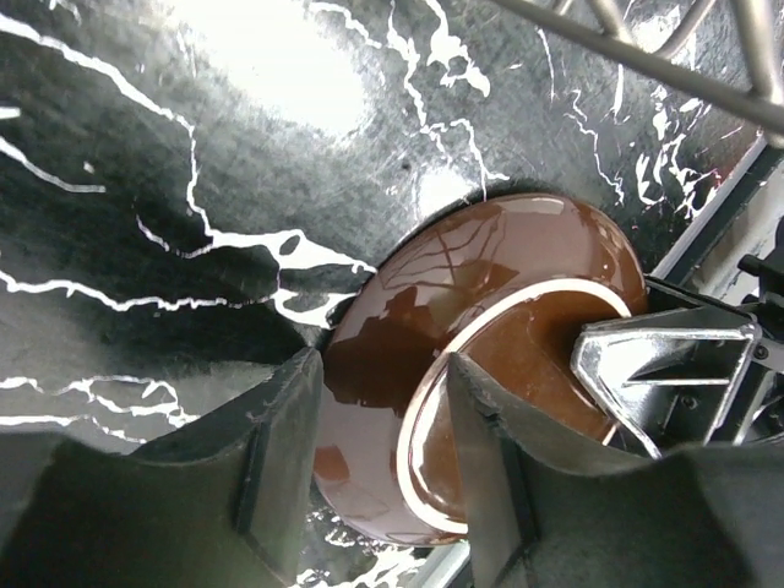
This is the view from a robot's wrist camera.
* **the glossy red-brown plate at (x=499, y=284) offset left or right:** 0.034 meters right
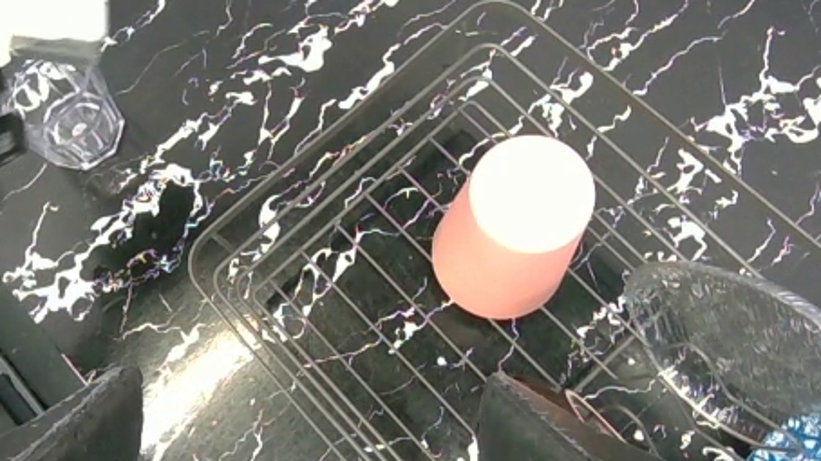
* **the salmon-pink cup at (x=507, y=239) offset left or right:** 0.098 meters right
